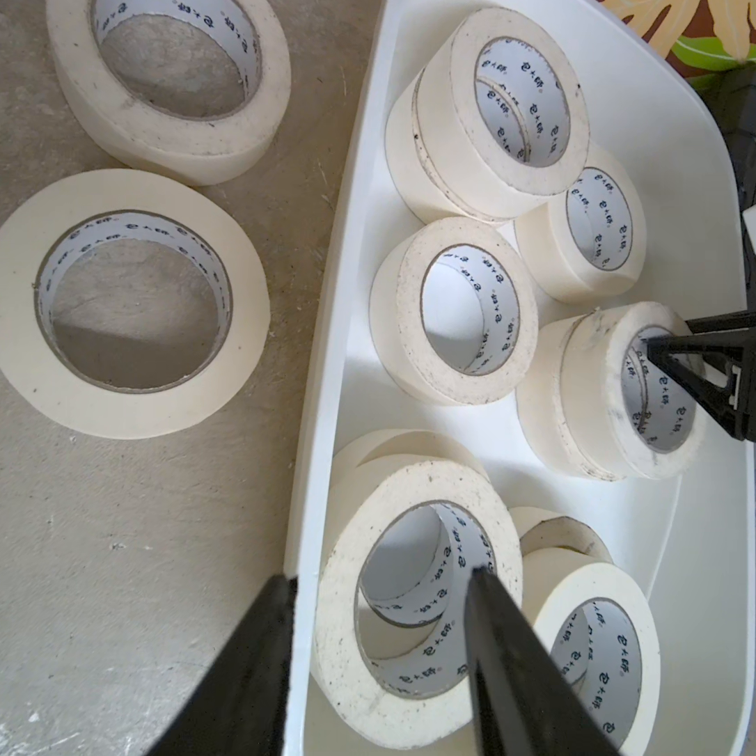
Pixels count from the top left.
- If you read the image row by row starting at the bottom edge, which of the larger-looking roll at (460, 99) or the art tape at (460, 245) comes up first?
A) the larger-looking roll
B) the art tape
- B)
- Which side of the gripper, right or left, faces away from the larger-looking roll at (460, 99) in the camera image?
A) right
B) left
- B)
